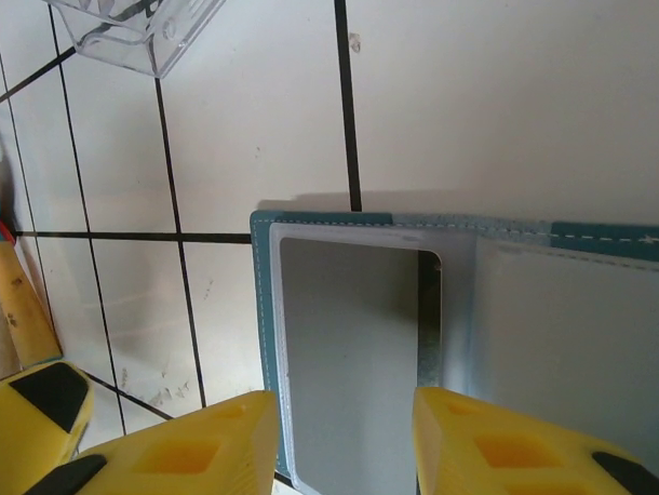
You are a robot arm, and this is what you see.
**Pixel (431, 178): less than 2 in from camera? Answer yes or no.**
no

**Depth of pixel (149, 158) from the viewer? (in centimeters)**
Pixel (149, 158) sits about 19.7 cm away.

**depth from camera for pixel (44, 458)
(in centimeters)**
It's about 16.2 cm away.

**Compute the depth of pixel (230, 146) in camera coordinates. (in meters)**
Its depth is about 0.159 m.

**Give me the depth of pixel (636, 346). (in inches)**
Somewhere near 3.2 in.

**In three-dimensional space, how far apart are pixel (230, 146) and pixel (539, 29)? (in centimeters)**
It comes to 10.8 cm.

